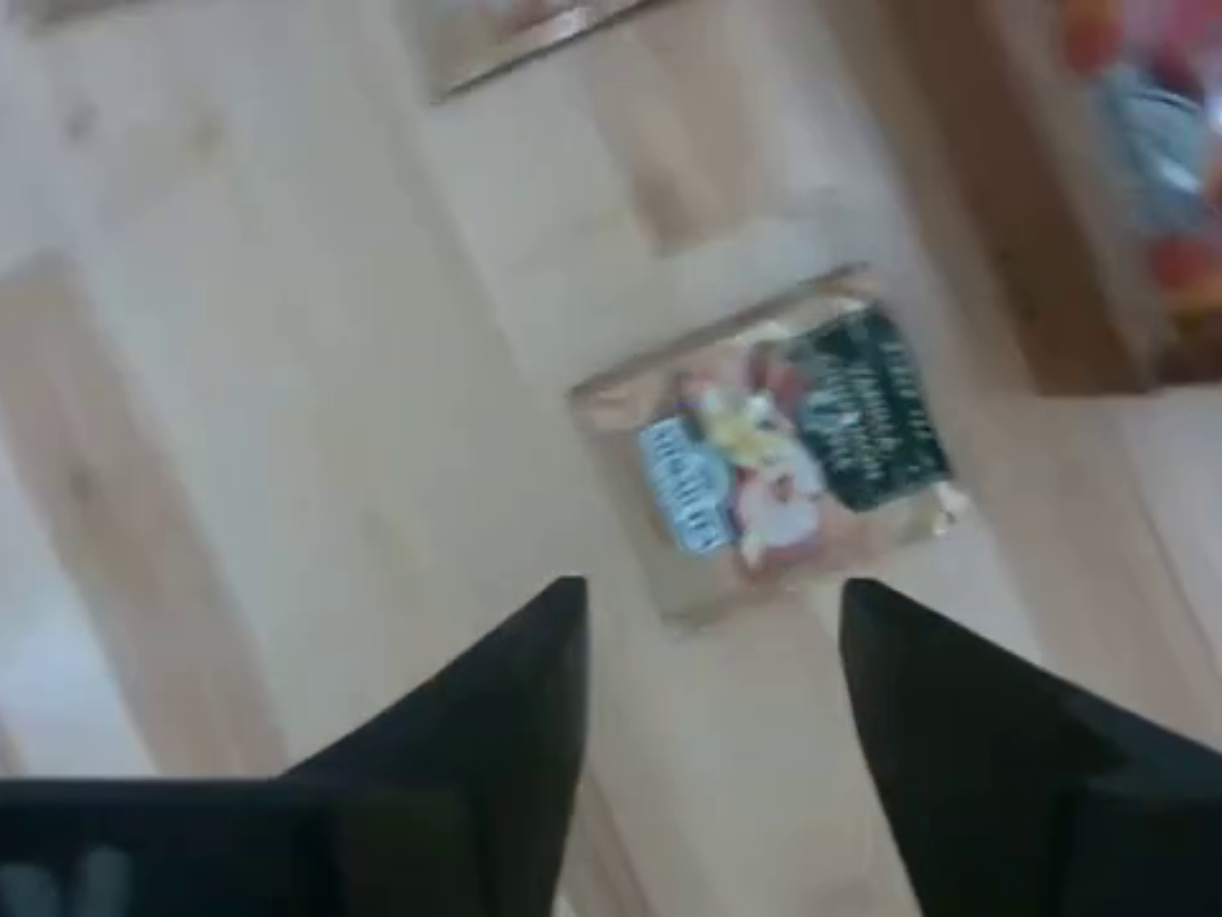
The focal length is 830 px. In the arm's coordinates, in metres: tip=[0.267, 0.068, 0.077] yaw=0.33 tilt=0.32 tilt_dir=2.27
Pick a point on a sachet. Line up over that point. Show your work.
Sachet: at (787, 447)
Spot straight below the gripper: (726, 523)
Gap right in the image ≈ 0.014 m
Gap up in the image ≈ 0.019 m
Image right, in the arm's axes = (cos(yaw), sin(yaw)) = (cos(0.33), sin(0.33)) = (0.946, 0.324)
Image up, in the arm's axes = (-sin(yaw), cos(yaw)) = (-0.324, 0.946)
Move = gap right * image right + gap up * image up = 0.014 * (0.946, 0.324) + 0.019 * (-0.324, 0.946) = (0.007, 0.023) m
Goal = tip + move = (0.267, 0.068) + (0.007, 0.023) = (0.274, 0.091) m
Distance to move = sqrt(0.007^2 + 0.023^2) = 0.024 m
Lined up before moving (within 0.02 m)? 0.024 >= 0.02, so no
